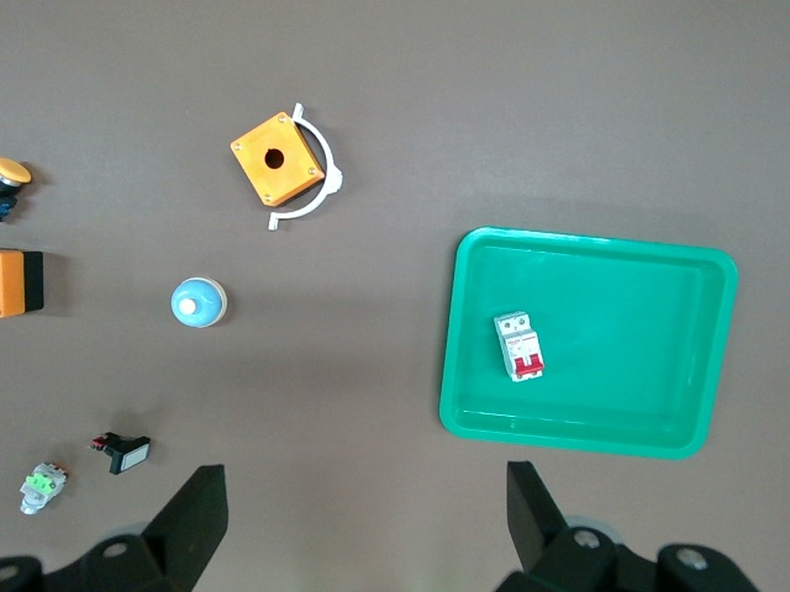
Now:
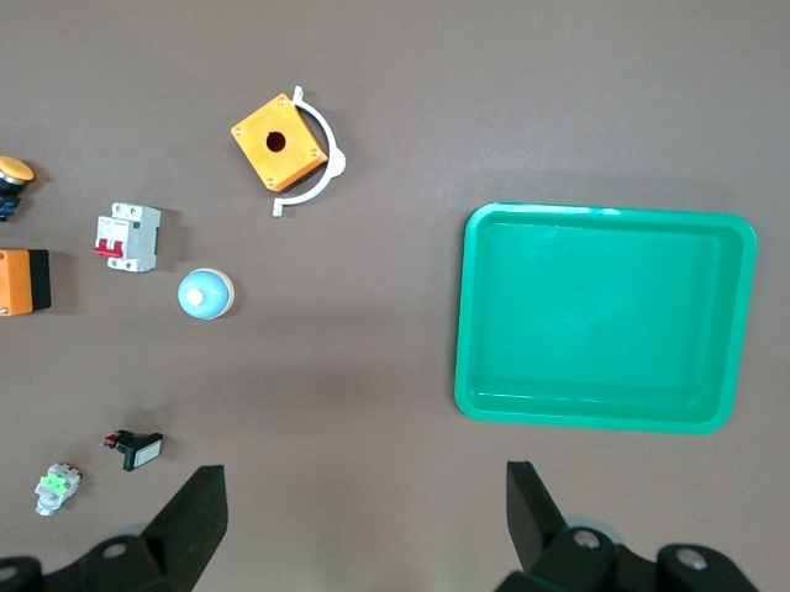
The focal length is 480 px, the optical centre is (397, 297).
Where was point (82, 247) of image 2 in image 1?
[76, 250]
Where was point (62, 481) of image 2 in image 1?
[48, 481]
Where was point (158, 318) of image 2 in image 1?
[150, 324]
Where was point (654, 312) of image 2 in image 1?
[637, 339]
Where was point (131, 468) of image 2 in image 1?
[118, 471]
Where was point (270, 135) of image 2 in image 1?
[269, 151]
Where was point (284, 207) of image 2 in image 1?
[280, 221]
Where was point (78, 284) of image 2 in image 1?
[71, 287]
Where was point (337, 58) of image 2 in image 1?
[338, 77]
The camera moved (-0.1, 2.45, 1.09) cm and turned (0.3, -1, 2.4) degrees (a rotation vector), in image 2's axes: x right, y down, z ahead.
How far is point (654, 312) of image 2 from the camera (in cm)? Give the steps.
Match in image 1: (637, 339)
Lens distortion: small
With the camera's turn undone = (637, 339) rotated by (-0.3, 1, -2.4) degrees = (649, 332)
Shift in y = 332 - 312 = 20 px
Pixels from centre = 332 - 297 = 35 px
Depth = (focal length * move down - pixels from centre * move ahead) / shift = (480 * 2.45 - 35 * 1.09) / 20 = (1176 - 38.15) / 20 = 1137.85 / 20 = 56.9 cm
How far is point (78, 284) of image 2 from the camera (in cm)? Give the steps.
Match in image 1: (71, 287)
Lens distortion: small
With the camera's turn undone = (71, 287) rotated by (-0.3, 1, -2.4) degrees = (83, 303)
Shift in y = 303 - 284 = 19 px
Pixels from centre = 303 - 297 = 6 px
Depth = (focal length * move down - pixels from centre * move ahead) / shift = (480 * 2.45 - 6 * 1.09) / 19 = (1176 - 6.54) / 19 = 1169.46 / 19 = 61.6 cm
